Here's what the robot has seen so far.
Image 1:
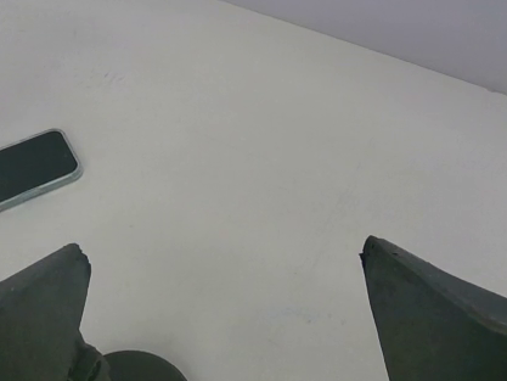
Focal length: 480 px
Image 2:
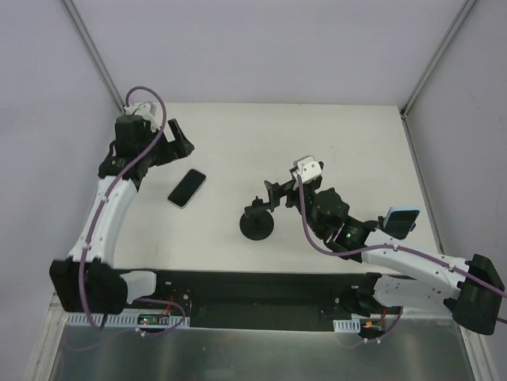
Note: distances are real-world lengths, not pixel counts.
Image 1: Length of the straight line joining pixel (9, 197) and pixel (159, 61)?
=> 26.3 cm
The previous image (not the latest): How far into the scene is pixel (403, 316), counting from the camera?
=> 11.7 cm
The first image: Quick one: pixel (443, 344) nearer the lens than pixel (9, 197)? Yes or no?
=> yes
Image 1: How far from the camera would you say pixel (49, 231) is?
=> 43.6 cm
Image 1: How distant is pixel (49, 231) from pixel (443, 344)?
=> 41.1 cm
